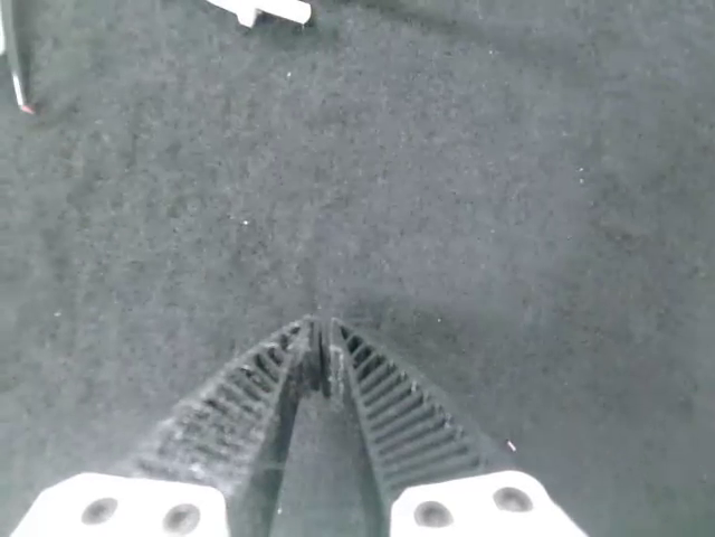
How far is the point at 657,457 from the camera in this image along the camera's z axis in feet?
0.446

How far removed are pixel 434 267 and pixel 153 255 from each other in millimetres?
79

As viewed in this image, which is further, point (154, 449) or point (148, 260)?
point (148, 260)

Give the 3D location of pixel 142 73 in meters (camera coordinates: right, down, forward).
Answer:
(-0.060, -0.054, 0.146)

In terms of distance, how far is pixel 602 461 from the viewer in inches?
5.34

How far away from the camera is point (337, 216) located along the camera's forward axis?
0.473 ft

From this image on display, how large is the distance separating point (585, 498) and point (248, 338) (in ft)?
0.327

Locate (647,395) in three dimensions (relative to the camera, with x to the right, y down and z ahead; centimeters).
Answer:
(8.0, 3.6, 13.8)

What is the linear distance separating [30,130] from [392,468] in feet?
0.443

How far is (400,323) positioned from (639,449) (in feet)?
0.235

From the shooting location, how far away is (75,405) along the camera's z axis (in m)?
0.137

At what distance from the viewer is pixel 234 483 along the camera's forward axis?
8.0 cm

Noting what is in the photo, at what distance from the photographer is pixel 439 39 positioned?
0.149 metres

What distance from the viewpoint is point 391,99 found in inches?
5.80

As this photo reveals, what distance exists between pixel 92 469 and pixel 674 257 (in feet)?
0.560

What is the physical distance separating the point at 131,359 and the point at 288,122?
7.9cm

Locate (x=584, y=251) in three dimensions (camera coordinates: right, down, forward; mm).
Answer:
(66, -3, 145)

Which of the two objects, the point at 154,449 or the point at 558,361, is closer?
the point at 154,449

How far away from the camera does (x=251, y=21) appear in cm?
14.7

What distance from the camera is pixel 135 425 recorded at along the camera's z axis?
5.41 inches

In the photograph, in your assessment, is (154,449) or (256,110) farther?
(256,110)
